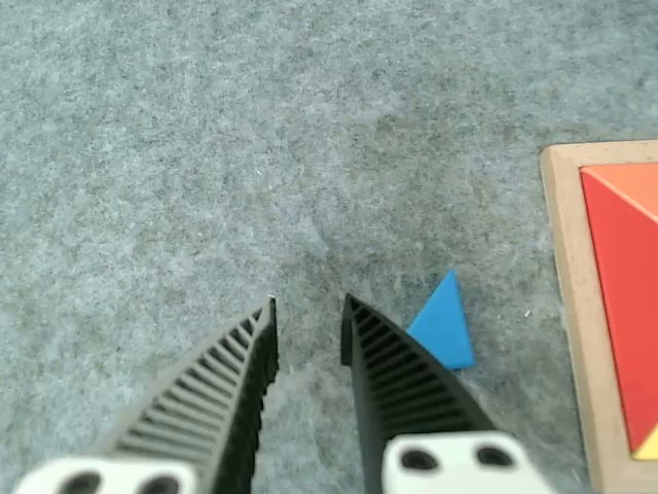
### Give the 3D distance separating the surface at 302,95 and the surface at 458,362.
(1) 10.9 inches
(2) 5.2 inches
2

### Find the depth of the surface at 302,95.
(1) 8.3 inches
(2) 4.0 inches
1

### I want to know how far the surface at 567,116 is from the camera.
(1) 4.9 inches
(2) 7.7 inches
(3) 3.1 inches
2

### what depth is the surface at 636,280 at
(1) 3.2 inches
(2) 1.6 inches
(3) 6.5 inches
3

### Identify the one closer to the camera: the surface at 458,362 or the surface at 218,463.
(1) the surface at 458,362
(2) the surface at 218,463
2

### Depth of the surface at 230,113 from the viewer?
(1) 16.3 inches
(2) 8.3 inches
2

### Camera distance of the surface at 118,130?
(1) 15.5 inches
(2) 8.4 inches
2

